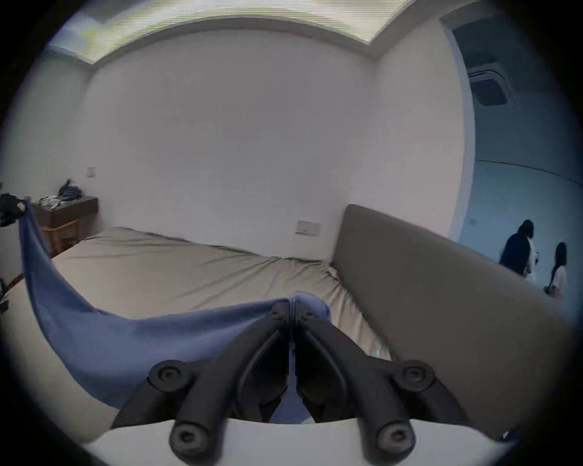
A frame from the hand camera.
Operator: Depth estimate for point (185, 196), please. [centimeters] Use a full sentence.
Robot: The distance from the camera to point (185, 196) is 108.5cm.
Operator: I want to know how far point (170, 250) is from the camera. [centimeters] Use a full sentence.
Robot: By my estimate, point (170, 250) is 97.3cm from the camera.
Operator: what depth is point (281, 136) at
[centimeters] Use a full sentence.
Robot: The photo places point (281, 136) at a depth of 105.2cm.
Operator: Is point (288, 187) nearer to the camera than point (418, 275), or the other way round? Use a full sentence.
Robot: Of point (288, 187) and point (418, 275), the one nearer the lens is point (418, 275).
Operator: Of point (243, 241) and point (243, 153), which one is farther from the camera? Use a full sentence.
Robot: Between point (243, 153) and point (243, 241), the object deeper in the scene is point (243, 241).
